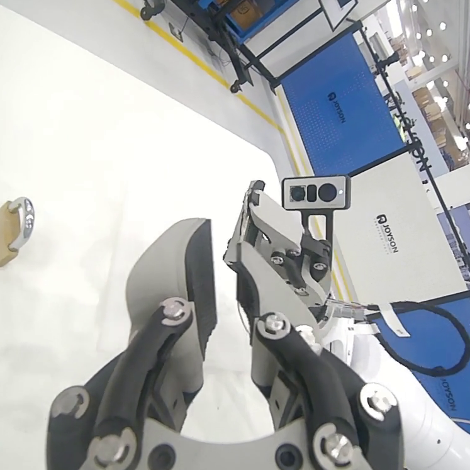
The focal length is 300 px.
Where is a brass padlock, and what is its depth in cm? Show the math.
Pixel: (14, 219)
Edge pixels: (11, 201), (11, 259)
Size in pixels = 259 - 201 = 58 px
Physical size ≈ 4.3 cm
Depth = focal length · physical size / size in pixels = 300 · 4.3 / 58 = 22.2 cm
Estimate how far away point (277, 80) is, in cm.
360.5
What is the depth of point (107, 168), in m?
0.352
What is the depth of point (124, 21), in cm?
168.9
